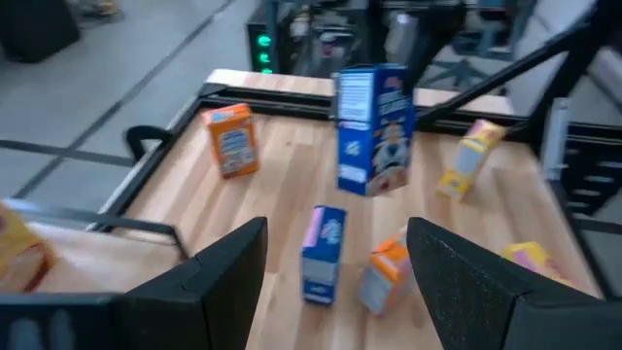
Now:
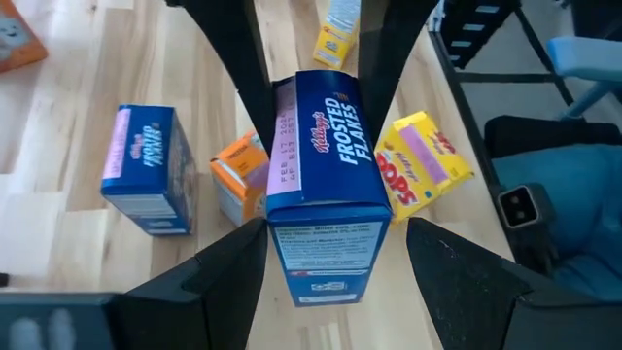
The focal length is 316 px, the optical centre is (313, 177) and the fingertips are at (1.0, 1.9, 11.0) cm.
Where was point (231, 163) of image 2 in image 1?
[387, 255]
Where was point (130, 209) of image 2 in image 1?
[307, 271]
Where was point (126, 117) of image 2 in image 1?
[321, 212]
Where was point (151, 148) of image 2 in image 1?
[332, 233]
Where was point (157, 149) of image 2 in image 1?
[336, 235]
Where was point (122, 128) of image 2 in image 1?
[317, 219]
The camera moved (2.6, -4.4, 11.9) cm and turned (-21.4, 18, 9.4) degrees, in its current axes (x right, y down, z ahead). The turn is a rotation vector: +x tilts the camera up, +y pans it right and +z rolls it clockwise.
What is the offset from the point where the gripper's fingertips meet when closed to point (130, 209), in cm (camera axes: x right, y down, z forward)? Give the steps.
Match in image 1: (307, 271)
Lens distortion: small
Corrected for the turn = (307, 271) rotated by (21.4, -18, -9.4) degrees = (212, 160)
Disparity in x = 212 − 130 = 82 px
Pixels from centre = 212 − 313 = -101 px
Depth = (focal length × move right − pixels from centre × move ahead) / disparity = (316 × 2.6 − (-101) × 11.9) / 82 = (821.6 − (-1201.9)) / 82 = 2023.5 / 82 = 24.7 cm
Right of the camera = (x − centre x) × depth / focal length = (130 − 313) × 24.7 / 316 = -14.3 cm
Down from the camera = (y − centre y) × depth / focal length = (209 − 177) × 24.7 / 316 = 2.5 cm
Offset = (right, down, depth) − fingertips = (-14.3, 2.5, 24.7) − (1.0, 1.9, 11.0) = (-15.3, 0.6, 13.7) cm
Between the fingers? no
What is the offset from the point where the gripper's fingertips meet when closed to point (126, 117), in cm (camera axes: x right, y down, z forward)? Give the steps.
Match in image 1: (321, 212)
Lens distortion: small
Corrected for the turn = (321, 212) rotated by (21.4, -18, -9.4) degrees = (213, 97)
Disparity in x = 213 − 126 = 87 px
Pixels from centre = 213 − 313 = -100 px
Depth = (focal length × move right − pixels from centre × move ahead) / disparity = (316 × 2.6 − (-100) × 11.9) / 87 = (821.6 − (-1190)) / 87 = 2011.6 / 87 = 23.1 cm
Right of the camera ≈ -13.8 cm
Down from the camera ≈ -4.5 cm
Offset = (right, down, depth) − fingertips = (-13.8, -4.5, 23.1) − (1.0, 1.9, 11.0) = (-14.8, -6.4, 12.1) cm
Between the fingers? no
